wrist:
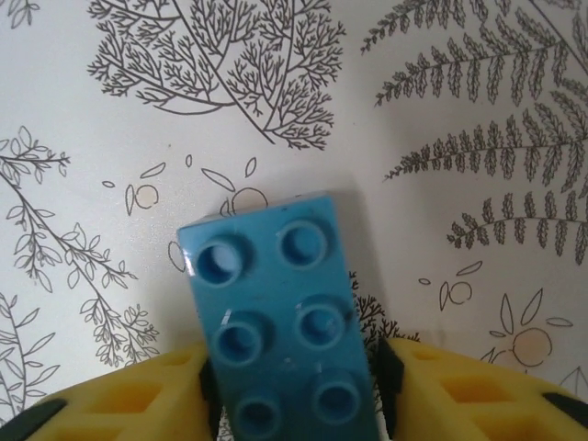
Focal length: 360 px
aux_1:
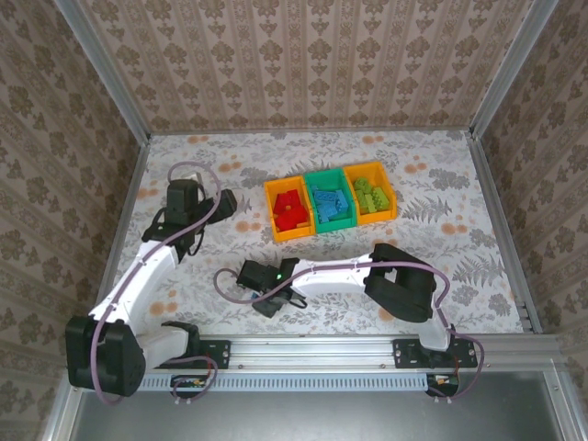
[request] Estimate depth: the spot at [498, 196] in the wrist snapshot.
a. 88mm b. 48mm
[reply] a
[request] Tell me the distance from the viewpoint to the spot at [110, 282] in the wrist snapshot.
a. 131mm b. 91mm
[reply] b
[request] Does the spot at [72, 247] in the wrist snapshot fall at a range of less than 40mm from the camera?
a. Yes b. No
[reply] b
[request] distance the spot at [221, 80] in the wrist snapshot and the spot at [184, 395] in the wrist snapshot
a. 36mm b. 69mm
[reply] b
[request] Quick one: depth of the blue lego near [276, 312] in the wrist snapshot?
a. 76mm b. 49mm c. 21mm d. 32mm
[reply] a
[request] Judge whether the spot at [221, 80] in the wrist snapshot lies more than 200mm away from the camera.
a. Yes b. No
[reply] b
